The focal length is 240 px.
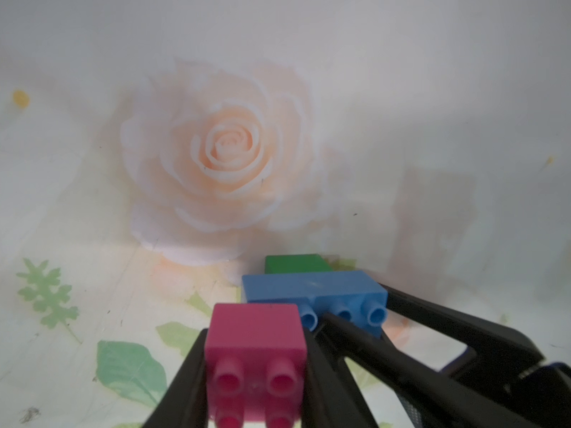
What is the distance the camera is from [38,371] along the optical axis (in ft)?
0.37

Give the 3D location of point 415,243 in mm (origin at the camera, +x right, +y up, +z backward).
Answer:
(83, -18, -169)

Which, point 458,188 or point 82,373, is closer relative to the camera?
point 82,373

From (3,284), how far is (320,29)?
7.58 inches

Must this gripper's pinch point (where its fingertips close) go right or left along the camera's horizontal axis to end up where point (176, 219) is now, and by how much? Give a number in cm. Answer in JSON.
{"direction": "left", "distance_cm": 4.4}

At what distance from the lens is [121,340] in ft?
0.40

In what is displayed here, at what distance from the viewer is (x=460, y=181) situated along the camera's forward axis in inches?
6.64

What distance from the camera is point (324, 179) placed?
0.14m

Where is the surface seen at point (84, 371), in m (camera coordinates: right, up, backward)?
(-0.110, -0.081, -0.121)

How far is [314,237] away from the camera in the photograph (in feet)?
0.48

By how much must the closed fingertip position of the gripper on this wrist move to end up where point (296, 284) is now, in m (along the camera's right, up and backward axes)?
(0.016, 0.017, -0.020)

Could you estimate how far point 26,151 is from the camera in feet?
0.30

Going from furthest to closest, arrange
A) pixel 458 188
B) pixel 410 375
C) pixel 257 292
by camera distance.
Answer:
pixel 458 188 > pixel 257 292 > pixel 410 375

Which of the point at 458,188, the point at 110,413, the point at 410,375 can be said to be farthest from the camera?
the point at 458,188

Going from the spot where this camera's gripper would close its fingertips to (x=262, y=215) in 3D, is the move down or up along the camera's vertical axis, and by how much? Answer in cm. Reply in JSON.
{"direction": "up", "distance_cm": 4.7}

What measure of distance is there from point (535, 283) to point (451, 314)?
0.463 ft

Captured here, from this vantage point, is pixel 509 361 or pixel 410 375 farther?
pixel 509 361

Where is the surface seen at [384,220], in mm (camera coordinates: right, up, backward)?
(60, -4, -158)

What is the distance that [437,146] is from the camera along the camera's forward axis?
0.16 m

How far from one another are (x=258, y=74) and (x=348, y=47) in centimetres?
4.9

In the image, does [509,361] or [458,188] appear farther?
[458,188]

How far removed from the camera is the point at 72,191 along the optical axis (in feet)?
0.33

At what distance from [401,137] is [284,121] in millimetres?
71

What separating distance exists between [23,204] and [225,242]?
9.4 centimetres

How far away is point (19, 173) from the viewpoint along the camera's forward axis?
92 mm

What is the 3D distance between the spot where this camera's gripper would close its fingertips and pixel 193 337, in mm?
62
